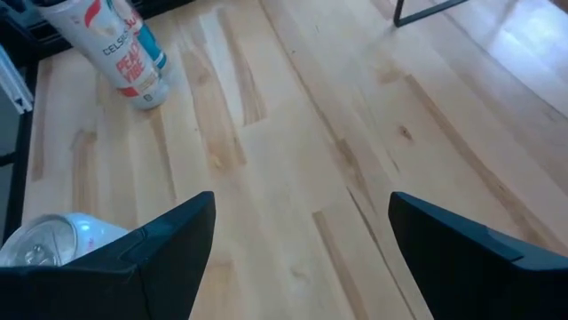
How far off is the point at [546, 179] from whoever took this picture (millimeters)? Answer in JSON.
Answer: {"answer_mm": 269}
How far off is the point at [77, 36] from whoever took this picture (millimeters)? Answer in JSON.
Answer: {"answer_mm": 283}
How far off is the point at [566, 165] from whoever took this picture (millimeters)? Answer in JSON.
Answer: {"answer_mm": 271}
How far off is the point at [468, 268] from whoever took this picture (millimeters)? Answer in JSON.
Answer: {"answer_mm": 69}
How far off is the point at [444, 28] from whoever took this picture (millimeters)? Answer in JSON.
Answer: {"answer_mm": 370}
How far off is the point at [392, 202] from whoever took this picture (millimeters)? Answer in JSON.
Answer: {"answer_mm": 106}
